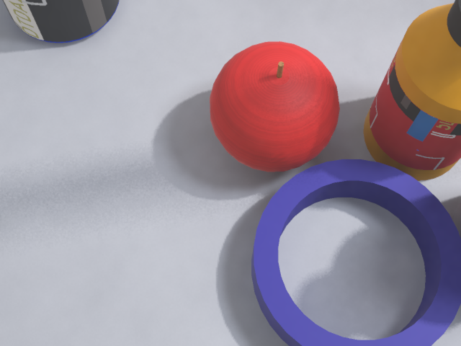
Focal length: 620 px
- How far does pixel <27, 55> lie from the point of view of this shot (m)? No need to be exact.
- Pixel <27, 55> sits about 0.35 m away.
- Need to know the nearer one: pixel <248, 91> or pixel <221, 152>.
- That would be pixel <248, 91>.
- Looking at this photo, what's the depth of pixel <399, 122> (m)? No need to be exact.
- Pixel <399, 122> sits about 0.29 m away.
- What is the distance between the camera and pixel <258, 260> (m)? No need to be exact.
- 0.29 m from the camera.
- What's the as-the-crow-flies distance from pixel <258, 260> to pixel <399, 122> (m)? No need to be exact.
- It comes to 0.09 m.
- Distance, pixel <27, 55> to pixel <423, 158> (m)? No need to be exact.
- Somewhere around 0.23 m.
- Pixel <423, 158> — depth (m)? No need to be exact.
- 0.30 m, roughly.
